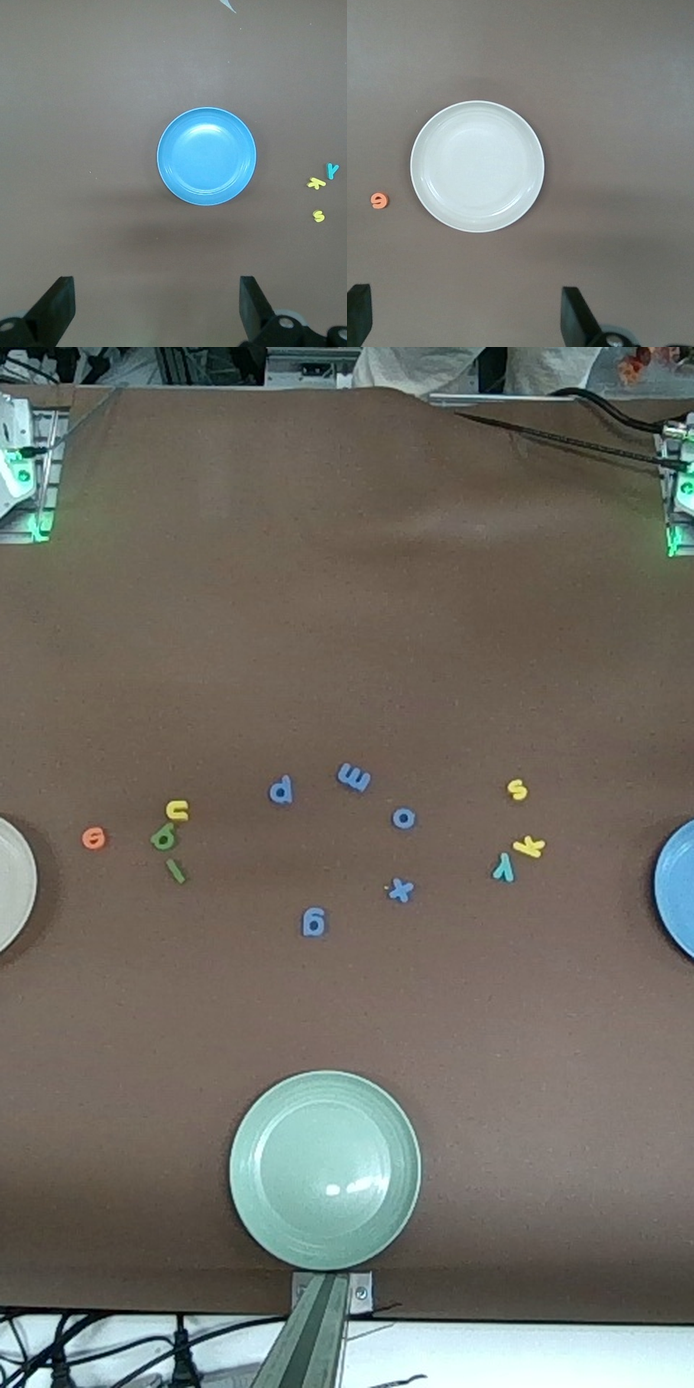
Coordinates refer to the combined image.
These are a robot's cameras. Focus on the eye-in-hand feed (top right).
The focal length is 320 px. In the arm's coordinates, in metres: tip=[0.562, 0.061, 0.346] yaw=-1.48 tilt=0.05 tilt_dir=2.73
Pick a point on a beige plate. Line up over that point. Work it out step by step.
Beige plate: pixel (477, 166)
Spot straight below the gripper: (486, 178)
Offset right in the picture ≈ -0.014 m
Offset up in the picture ≈ 0.018 m
Picture right, in the arm's axes = (cos(yaw), sin(yaw)) = (cos(-1.48), sin(-1.48)) = (0.091, -0.996)
Picture up, in the arm's axes = (-sin(yaw), cos(yaw)) = (0.996, 0.091)
Move = offset right × picture right + offset up × picture up = -0.014 × (0.091, -0.996) + 0.018 × (0.996, 0.091) = (0.017, 0.016) m
New position = tip + move = (0.562, 0.061) + (0.017, 0.016) = (0.579, 0.077) m
Length of the move = √(0.017² + 0.016²) = 0.023 m
Lined up before moving (within 0.02 m)? 0.023 ≥ 0.02, so no
